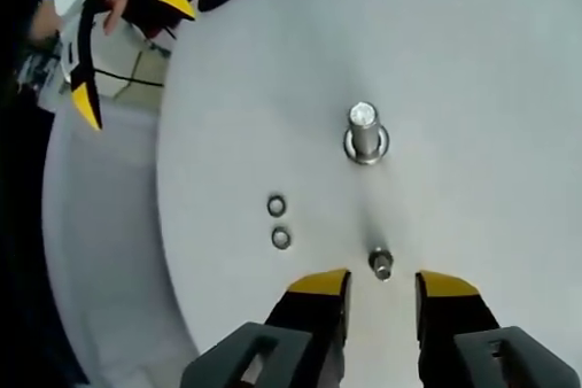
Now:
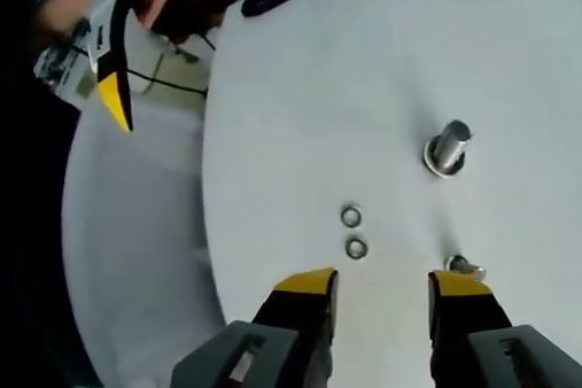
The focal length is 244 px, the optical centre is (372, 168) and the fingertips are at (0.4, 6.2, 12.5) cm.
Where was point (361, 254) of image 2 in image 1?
[286, 244]
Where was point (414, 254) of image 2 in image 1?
[338, 243]
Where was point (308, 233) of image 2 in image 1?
[239, 223]
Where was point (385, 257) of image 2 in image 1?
[309, 247]
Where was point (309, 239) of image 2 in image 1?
[240, 229]
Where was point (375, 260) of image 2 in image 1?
[300, 249]
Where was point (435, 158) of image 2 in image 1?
[356, 146]
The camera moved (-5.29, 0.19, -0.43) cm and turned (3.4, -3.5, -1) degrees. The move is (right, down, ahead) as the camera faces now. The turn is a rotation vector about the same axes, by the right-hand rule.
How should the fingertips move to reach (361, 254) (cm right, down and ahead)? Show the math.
Match in image 1: (286, 244)
Lens distortion: too large to triangulate
Estimated depth ≈ 19.5 cm
Right of the camera ≈ -0.9 cm
Down from the camera ≈ 7.2 cm
From the fingertips = (right, down, depth) - fingertips = (-0.9, 7.2, 19.5) - (0.4, 6.2, 12.5) = (-1.3, 1.0, 7.0) cm
Between the fingers? no
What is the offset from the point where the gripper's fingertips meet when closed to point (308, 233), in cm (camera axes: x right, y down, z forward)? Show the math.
Match in image 1: (239, 223)
Lens distortion: too large to triangulate
Estimated depth ≈ 20.3 cm
Right of the camera ≈ -5.6 cm
Down from the camera ≈ 5.7 cm
From the fingertips = (right, down, depth) - fingertips = (-5.6, 5.7, 20.3) - (0.4, 6.2, 12.5) = (-6.0, -0.5, 7.8) cm
Between the fingers? no
